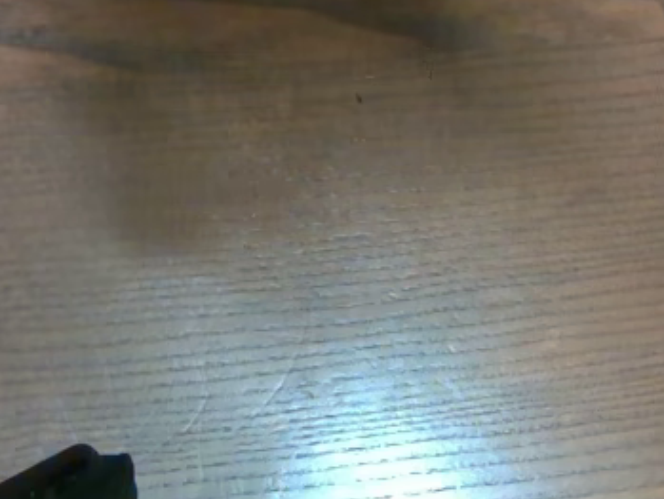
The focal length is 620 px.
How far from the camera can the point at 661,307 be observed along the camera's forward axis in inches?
7.91

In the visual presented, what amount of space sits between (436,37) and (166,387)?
135mm

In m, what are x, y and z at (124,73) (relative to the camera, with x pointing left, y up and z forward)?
(0.057, 0.050, 0.184)

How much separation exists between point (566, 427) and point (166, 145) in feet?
0.521

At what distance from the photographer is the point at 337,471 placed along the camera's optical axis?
20.3 cm

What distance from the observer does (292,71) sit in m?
0.186

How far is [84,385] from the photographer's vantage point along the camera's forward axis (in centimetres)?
19.5

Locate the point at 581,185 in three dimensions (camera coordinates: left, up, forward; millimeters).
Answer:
(-82, 21, 194)

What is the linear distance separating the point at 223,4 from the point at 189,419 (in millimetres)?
124

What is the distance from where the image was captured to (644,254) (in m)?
0.198

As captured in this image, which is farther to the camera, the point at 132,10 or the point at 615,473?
the point at 615,473

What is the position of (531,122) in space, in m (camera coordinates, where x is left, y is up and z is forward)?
(-0.064, 0.040, 0.191)

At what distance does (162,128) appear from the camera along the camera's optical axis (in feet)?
0.612

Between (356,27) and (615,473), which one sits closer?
(356,27)

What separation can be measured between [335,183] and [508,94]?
6.1 centimetres

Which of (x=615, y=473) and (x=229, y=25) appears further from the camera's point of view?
(x=615, y=473)

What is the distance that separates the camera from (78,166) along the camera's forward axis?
18.7 cm

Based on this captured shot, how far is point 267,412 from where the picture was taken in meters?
0.199

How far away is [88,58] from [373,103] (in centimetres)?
8.1

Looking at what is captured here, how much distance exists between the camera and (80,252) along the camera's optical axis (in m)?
0.190

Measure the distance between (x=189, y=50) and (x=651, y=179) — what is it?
0.494ft
